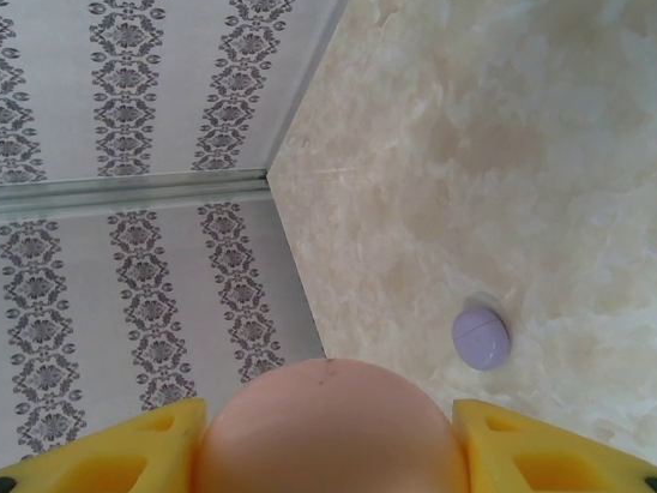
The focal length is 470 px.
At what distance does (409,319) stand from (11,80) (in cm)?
48.0

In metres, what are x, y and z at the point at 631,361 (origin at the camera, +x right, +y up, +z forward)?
(0.180, -0.069, 0.278)

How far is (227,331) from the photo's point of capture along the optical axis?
0.69 meters

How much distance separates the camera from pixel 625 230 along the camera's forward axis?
271mm

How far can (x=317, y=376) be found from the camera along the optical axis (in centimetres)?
8.6

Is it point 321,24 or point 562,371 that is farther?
point 321,24

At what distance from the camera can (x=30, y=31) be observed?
0.45 metres

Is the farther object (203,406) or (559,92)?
(559,92)

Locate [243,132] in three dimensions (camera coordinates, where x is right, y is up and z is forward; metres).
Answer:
(-0.125, 0.168, 0.695)

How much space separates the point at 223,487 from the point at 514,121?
31.6cm

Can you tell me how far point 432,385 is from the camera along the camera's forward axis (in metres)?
0.45

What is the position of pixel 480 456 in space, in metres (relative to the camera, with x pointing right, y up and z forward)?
(0.023, -0.032, 0.072)

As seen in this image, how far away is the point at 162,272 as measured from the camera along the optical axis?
0.69 m

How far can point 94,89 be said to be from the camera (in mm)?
535

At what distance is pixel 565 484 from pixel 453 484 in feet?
0.06

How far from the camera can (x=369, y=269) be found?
0.52 m

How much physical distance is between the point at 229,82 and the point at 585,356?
49.6 centimetres

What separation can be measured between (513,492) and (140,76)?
581mm

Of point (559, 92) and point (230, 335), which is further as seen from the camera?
point (230, 335)

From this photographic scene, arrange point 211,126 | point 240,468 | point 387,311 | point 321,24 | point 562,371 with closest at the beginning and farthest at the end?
1. point 240,468
2. point 562,371
3. point 387,311
4. point 321,24
5. point 211,126

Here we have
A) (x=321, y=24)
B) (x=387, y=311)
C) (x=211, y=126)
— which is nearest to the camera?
(x=387, y=311)

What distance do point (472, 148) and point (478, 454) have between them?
0.32 m

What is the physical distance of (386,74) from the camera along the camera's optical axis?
0.45 meters
